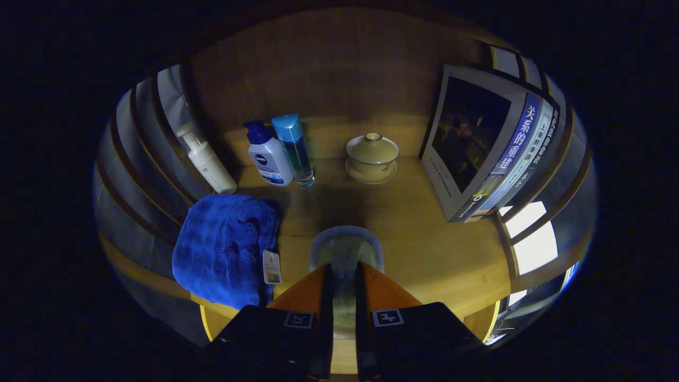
The distance between the lens and the spot at x=246, y=126 is 20.6 centimeters.
In camera coordinates, the spot at x=344, y=178 has a depth of 28.6 centimeters.
The spot at x=234, y=159 sits 33.8 centimeters from the camera.
Of the spot at x=417, y=237 and the spot at x=278, y=147, the one nearer the lens is the spot at x=417, y=237.
In camera coordinates, the spot at x=289, y=158 has a depth of 24.3 centimeters.
